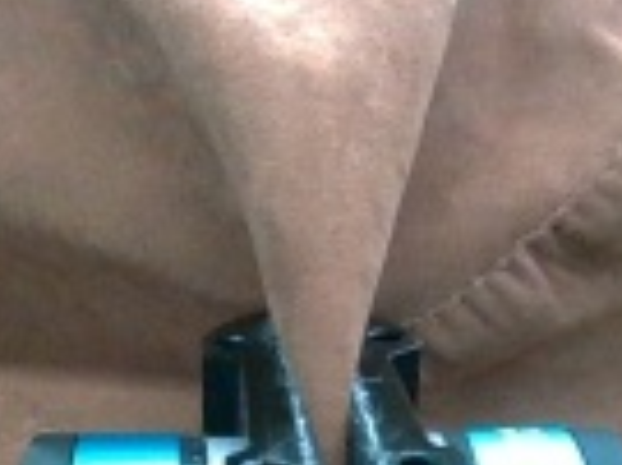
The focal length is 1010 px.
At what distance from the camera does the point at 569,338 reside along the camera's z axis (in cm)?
18.1

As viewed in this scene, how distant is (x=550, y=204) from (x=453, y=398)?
0.120ft

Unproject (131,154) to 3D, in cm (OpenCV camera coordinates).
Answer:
(-2.9, -1.2, 16.1)

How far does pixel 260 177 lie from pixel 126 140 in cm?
3.7

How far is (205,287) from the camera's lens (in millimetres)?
165

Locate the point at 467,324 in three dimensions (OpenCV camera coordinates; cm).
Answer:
(2.6, 1.6, 17.3)

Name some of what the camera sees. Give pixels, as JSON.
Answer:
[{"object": "hat", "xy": [186, 154]}]

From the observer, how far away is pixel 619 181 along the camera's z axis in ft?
0.586

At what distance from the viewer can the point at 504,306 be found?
6.88 inches

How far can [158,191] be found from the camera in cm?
16.2

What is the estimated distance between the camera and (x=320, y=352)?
12.8 centimetres

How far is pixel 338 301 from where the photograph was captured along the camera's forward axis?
132 mm

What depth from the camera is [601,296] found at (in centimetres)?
18.0

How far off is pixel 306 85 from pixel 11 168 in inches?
2.12
